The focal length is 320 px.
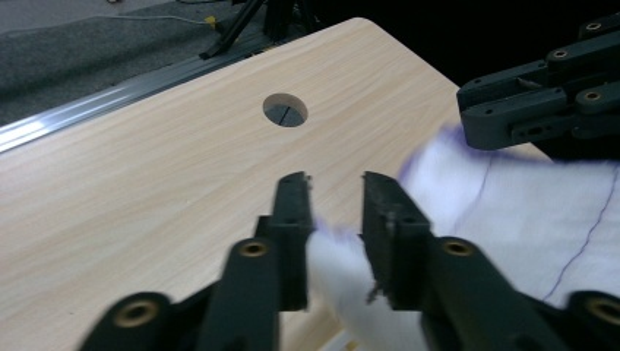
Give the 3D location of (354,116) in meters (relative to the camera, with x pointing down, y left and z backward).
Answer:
(-0.068, -0.051, -0.362)

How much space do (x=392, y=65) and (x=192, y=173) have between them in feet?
1.021

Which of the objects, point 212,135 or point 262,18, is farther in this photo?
point 262,18

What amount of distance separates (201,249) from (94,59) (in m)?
1.189

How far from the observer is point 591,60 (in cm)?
13.9

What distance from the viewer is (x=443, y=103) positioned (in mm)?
421

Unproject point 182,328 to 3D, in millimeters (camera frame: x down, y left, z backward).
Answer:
(30, 25, -61)

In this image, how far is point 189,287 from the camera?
0.731ft

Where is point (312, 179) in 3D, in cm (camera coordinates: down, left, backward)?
(0.3, -0.2, -30.0)

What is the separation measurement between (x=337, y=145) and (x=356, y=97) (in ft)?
0.277

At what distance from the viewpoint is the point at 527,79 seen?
0.487 ft

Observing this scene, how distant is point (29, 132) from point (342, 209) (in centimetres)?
101.6

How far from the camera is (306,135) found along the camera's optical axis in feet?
1.077

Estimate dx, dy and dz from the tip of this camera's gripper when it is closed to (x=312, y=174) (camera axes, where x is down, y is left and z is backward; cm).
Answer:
(-0.8, 0.8, -18.9)

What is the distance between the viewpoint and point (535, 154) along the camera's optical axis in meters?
0.411

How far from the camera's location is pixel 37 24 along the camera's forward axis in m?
1.120

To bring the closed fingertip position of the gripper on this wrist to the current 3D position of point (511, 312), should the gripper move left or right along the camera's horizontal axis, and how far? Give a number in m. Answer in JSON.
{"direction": "right", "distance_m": 0.024}

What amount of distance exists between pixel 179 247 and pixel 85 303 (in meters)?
0.064

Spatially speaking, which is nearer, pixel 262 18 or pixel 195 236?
pixel 195 236

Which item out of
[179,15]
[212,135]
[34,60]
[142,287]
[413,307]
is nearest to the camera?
[413,307]

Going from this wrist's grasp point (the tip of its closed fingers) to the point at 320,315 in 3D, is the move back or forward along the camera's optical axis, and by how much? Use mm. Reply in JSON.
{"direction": "forward", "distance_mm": 123}

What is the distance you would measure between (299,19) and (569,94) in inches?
56.87

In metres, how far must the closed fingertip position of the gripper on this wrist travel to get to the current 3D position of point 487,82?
0.105

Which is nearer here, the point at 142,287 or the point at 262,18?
the point at 142,287

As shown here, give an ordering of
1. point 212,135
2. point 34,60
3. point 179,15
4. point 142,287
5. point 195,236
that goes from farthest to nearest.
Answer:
point 179,15
point 34,60
point 212,135
point 195,236
point 142,287

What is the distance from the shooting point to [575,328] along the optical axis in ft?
0.187

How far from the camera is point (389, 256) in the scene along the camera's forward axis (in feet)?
0.253
